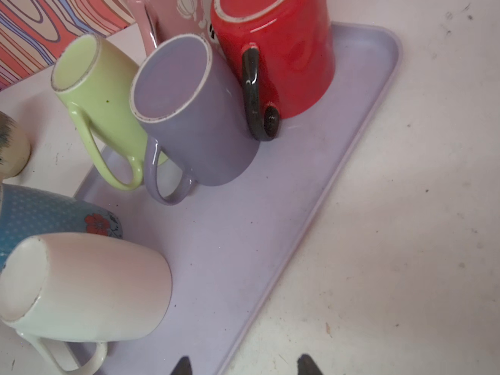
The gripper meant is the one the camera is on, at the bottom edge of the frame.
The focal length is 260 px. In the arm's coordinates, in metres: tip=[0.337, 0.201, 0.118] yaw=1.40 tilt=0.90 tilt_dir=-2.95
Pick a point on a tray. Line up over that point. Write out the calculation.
Tray: at (225, 238)
Spot straight below the gripper: (295, 346)
Gap right in the picture ~ -0.056 m
Gap up in the picture ~ 0.083 m
Picture right, in the arm's axes = (cos(yaw), sin(yaw)) = (cos(1.40), sin(1.40)) = (0.170, 0.985)
Picture up, in the arm's axes = (-sin(yaw), cos(yaw)) = (-0.985, 0.170)
Move = gap right * picture right + gap up * picture up = -0.056 * (0.170, 0.985) + 0.083 * (-0.985, 0.170) = (-0.091, -0.041) m
Goal = tip + move = (0.337, 0.201) + (-0.091, -0.041) = (0.246, 0.160) m
Distance to move = sqrt((-0.091)**2 + (-0.041)**2) = 0.100 m
Lined up before the move (within 0.02 m)? 0.100 >= 0.02, so no
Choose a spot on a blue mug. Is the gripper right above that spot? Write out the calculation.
Blue mug: at (12, 212)
Spot straight below the gripper: (295, 346)
Gap right in the picture ~ -0.195 m
Gap up in the picture ~ 0.092 m
Picture right, in the arm's axes = (cos(yaw), sin(yaw)) = (cos(1.40), sin(1.40)) = (0.170, 0.985)
Picture up, in the arm's axes = (-sin(yaw), cos(yaw)) = (-0.985, 0.170)
Move = gap right * picture right + gap up * picture up = -0.195 * (0.170, 0.985) + 0.092 * (-0.985, 0.170) = (-0.124, -0.176) m
Goal = tip + move = (0.337, 0.201) + (-0.124, -0.176) = (0.213, 0.025) m
Distance to move = sqrt((-0.124)**2 + (-0.176)**2) = 0.215 m
Lined up (within 0.02 m)? 0.215 >= 0.02, so no
